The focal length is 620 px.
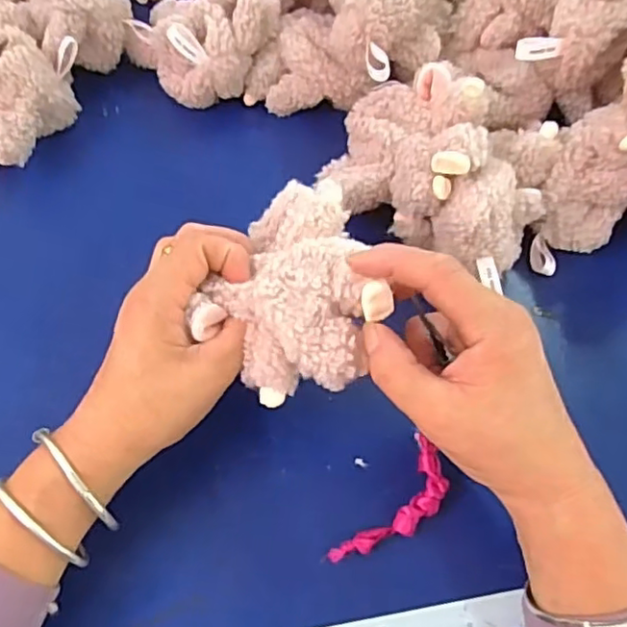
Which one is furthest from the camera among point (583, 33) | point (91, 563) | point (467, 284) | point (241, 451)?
point (583, 33)

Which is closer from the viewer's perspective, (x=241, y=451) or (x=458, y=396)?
(x=458, y=396)

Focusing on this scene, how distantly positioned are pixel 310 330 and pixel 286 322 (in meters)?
0.013

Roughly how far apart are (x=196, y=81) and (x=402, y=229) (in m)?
0.210

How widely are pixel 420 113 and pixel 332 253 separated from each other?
164 mm

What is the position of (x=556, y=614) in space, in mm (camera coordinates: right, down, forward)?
(115, 143, 294)

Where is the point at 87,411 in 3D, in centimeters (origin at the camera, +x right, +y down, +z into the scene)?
(-11.9, 5.1, 31.8)

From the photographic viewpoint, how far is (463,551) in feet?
1.142

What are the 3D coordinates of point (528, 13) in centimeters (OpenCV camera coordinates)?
(15.8, -22.1, 46.9)

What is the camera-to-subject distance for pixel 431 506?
0.352m

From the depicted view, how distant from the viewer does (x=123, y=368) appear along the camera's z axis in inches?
12.25

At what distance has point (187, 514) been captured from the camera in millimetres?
344

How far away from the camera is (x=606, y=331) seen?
1.401 feet

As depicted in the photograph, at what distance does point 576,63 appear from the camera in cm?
44.5

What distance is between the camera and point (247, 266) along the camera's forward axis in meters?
0.336

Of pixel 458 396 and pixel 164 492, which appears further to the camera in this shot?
pixel 164 492

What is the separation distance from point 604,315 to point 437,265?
0.680 ft

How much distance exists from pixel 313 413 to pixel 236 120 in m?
0.270

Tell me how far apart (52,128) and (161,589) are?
361 millimetres

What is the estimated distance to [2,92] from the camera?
45.7cm

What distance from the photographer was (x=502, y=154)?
0.432 meters

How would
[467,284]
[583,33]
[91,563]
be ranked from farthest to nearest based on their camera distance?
[583,33] → [91,563] → [467,284]

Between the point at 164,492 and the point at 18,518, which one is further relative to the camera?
the point at 164,492
